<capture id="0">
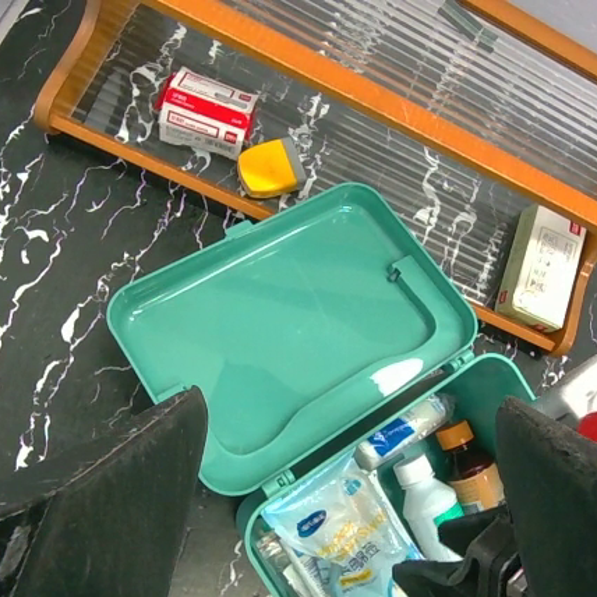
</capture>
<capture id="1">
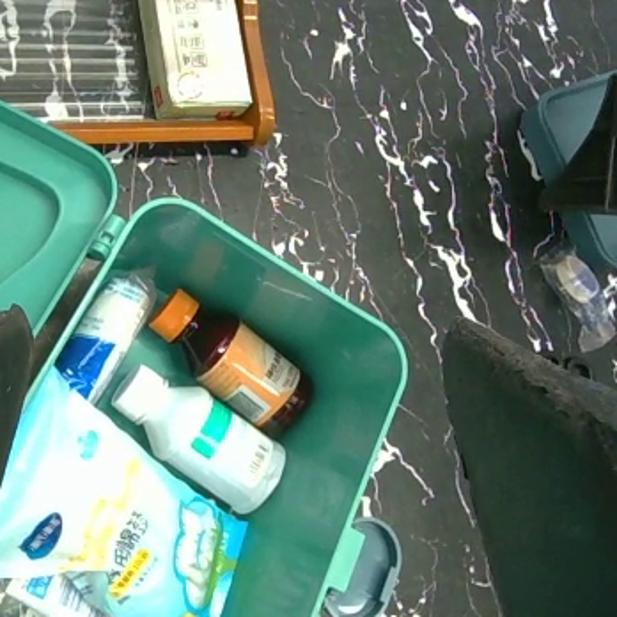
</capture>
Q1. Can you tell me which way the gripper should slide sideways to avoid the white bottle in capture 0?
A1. left

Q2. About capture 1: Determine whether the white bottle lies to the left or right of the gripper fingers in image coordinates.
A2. left

